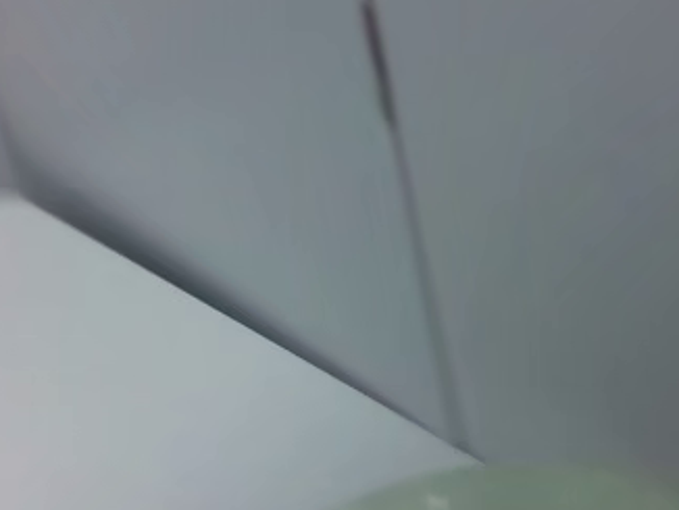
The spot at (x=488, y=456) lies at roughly 20.6 inches from the camera.
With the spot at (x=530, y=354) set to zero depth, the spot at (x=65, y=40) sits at 7.4 inches.
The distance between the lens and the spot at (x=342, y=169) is 19.5 inches.
